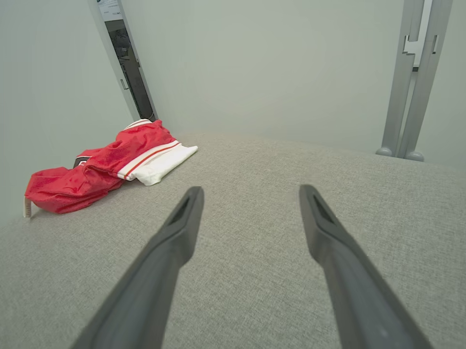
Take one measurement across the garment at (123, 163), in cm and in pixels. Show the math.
Physical size ≈ 24.6 cm
Edges: (40, 206), (173, 138)
Size in the image = √((173 - 40)² + (206 - 138)²) = 149 px
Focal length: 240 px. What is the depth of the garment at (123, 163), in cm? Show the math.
Depth = focal length · physical size / size in the image = 240 · 24.6 / 149 = 39.6 cm
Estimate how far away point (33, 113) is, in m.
0.662
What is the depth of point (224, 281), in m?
0.210
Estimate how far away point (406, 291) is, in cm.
17.7
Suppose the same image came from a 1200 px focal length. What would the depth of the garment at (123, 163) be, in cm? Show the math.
Depth = focal length · physical size / size in the image = 1200 · 24.6 / 149 = 198.1 cm
